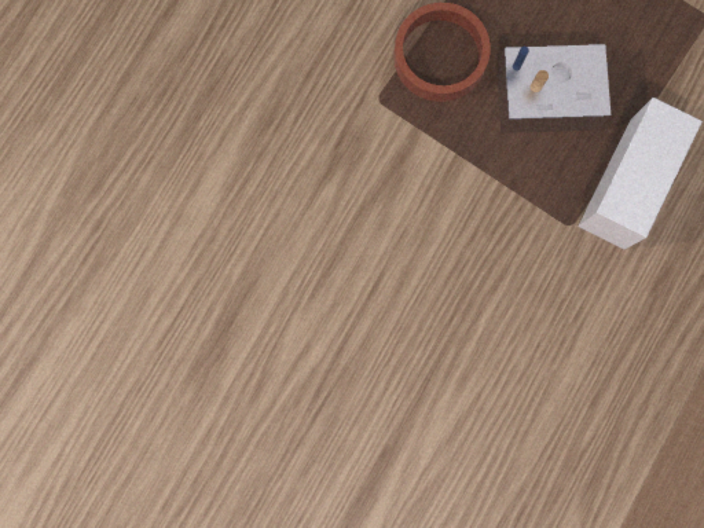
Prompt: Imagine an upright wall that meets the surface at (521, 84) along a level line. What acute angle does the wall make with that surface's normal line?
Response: 0°

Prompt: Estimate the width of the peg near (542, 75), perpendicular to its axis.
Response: 1.1 centimeters

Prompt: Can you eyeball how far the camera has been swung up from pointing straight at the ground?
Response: 8°

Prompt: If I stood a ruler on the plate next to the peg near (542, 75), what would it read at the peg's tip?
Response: 2.8 centimeters

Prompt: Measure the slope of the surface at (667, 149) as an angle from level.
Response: 0°

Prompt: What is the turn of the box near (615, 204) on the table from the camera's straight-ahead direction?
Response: 28°

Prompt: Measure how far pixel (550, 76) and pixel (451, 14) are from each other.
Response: 11.8 centimeters

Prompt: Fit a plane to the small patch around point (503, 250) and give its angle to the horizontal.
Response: 0°

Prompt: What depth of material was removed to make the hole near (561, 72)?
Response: 0.9 centimeters

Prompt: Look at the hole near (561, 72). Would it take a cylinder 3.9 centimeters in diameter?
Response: no

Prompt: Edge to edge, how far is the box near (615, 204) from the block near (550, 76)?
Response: 2.4 centimeters

